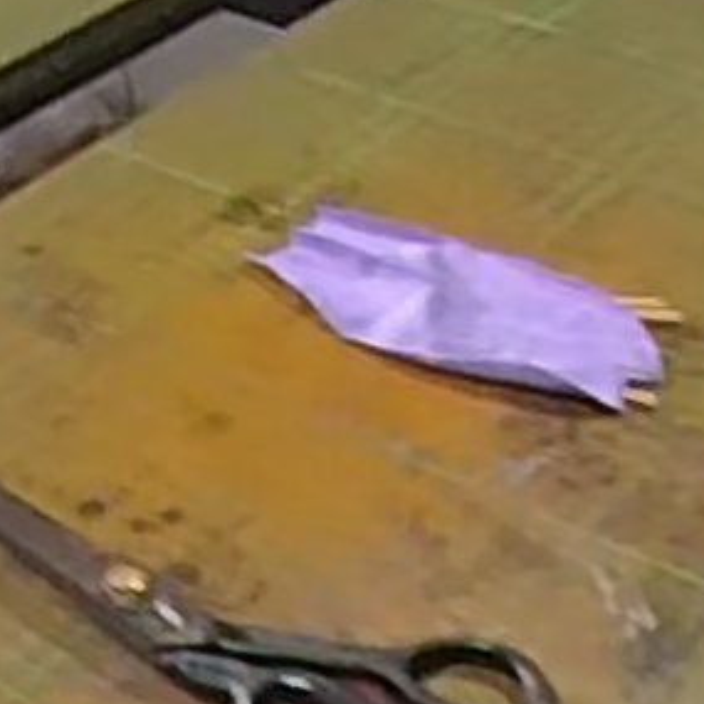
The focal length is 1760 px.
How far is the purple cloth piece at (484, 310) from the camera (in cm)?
65.4
